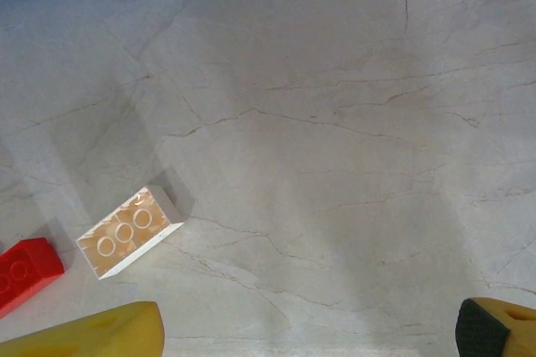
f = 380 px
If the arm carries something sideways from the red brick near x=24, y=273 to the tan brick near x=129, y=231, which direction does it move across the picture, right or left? right
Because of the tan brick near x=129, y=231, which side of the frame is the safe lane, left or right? right
